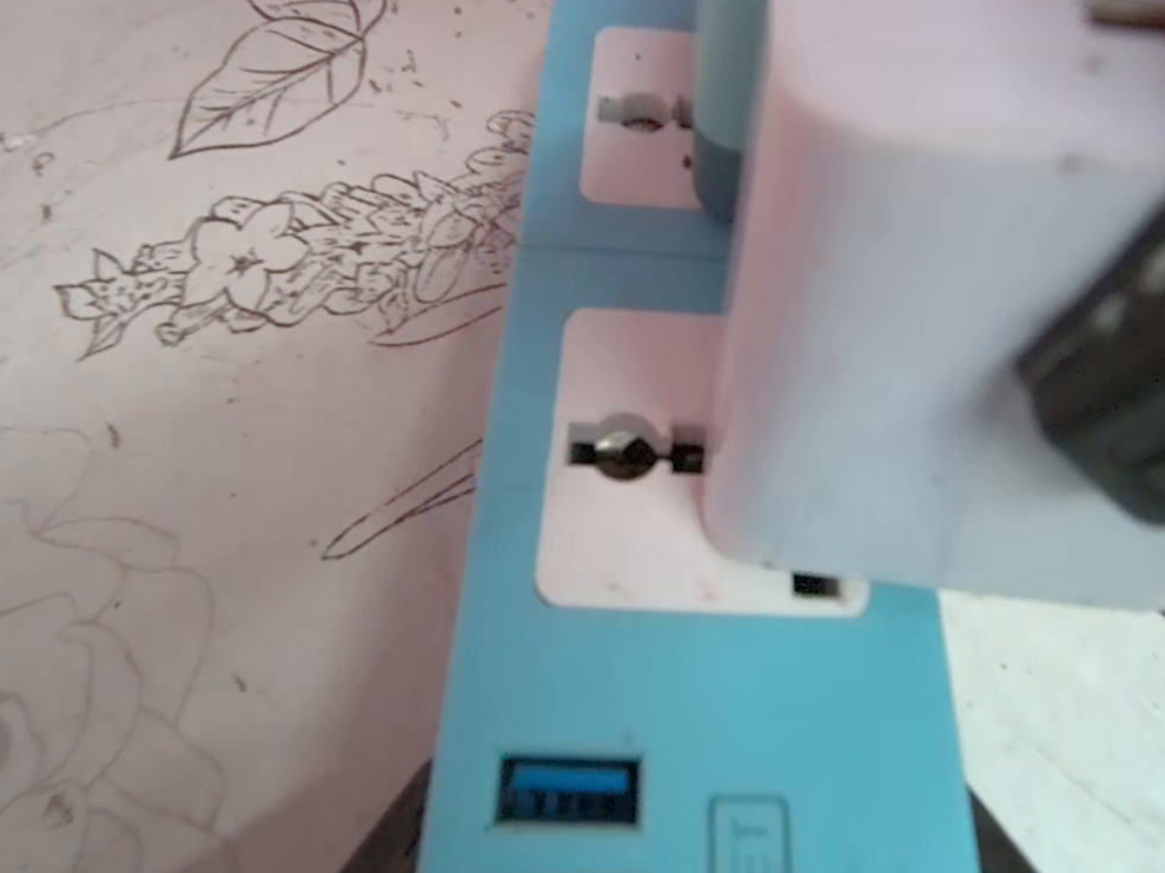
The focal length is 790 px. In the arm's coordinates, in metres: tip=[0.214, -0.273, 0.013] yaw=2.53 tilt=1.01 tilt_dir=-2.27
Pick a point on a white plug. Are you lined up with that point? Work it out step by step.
White plug: pixel (944, 253)
Where the gripper would land, going straight down: (694, 806)
Error right in the picture ≈ 0.006 m
Error up in the picture ≈ 0.025 m
Picture right, in the arm's axes = (cos(yaw), sin(yaw)) = (cos(2.53), sin(2.53)) = (-0.819, 0.574)
Picture up, in the arm's axes = (-sin(yaw), cos(yaw)) = (-0.574, -0.819)
Move = error right × picture right + error up × picture up = 0.006 × (-0.819, 0.574) + 0.025 × (-0.574, -0.819) = (-0.019, -0.017) m
New position = tip + move = (0.214, -0.273) + (-0.019, -0.017) = (0.195, -0.290) m
Length of the move = √((-0.019)² + (-0.017)²) = 0.025 m
Lined up (within 0.02 m)? 0.025 ≥ 0.02, so no
